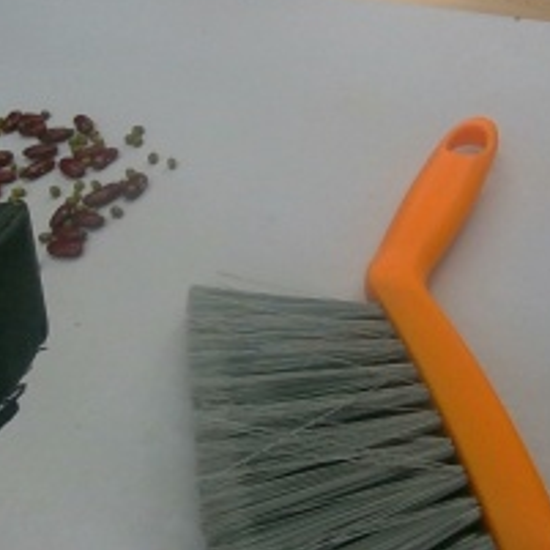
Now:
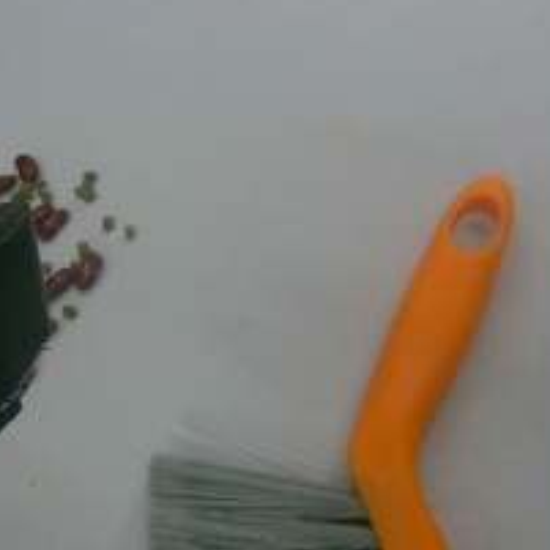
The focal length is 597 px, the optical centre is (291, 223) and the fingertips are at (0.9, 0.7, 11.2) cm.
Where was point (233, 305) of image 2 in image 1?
[262, 206]
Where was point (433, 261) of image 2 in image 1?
[434, 158]
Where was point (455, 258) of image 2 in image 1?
[453, 159]
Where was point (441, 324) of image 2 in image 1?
[443, 194]
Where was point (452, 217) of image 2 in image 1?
[449, 140]
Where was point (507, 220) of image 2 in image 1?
[494, 138]
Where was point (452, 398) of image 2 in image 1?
[455, 256]
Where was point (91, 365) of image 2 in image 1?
[135, 246]
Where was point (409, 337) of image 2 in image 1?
[416, 203]
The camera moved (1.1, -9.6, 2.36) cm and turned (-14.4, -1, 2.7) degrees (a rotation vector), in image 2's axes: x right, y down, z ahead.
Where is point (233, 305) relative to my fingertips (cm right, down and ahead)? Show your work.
In image 1: (262, 206)
Lens distortion: small
Without the rotation = (262, 206) rotated by (14.4, 1, -2.7) degrees = (267, 53)
Shift in y = 53 - 305 = -252 px
Pixels from centre = 53 - 223 = -170 px
Depth = (focal length * move down - pixels from centre * move ahead) / shift = (597 * (-9.6) - (-170) * 2.36) / (-252) = (-5731.2 - (-401.2)) / (-252) = -5330 / (-252) = 21.2 cm
Right of the camera = (x - centre x) * depth / focal length = (233 - 291) * 21.2 / 597 = -2.1 cm
Down from the camera = (y - centre y) * depth / focal length = (305 - 223) * 21.2 / 597 = 2.9 cm
Offset = (right, down, depth) - fingertips = (-2.1, 2.9, 21.2) - (0.9, 0.7, 11.2) = (-3.0, 2.2, 10.0) cm
If I closed now, would that point be between the fingertips? no
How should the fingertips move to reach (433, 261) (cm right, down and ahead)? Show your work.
In image 1: (434, 158)
Lens distortion: small
Without the rotation = (434, 158) rotated by (14.4, 1, -2.7) degrees = (447, -10)
Shift in y = -10 - 261 = -271 px
Pixels from centre = -10 - 223 = -233 px
Depth = (focal length * move down - pixels from centre * move ahead) / shift = (597 * (-9.6) - (-233) * 2.36) / (-271) = (-5731.2 - (-549.88)) / (-271) = -5181.32 / (-271) = 19.1 cm
Right of the camera = (x - centre x) * depth / focal length = (433 - 291) * 19.1 / 597 = 4.5 cm
Down from the camera = (y - centre y) * depth / focal length = (261 - 223) * 19.1 / 597 = 1.2 cm
Offset = (right, down, depth) - fingertips = (4.5, 1.2, 19.1) - (0.9, 0.7, 11.2) = (3.6, 0.5, 7.9) cm
If I closed now, would that point be between the fingertips? no
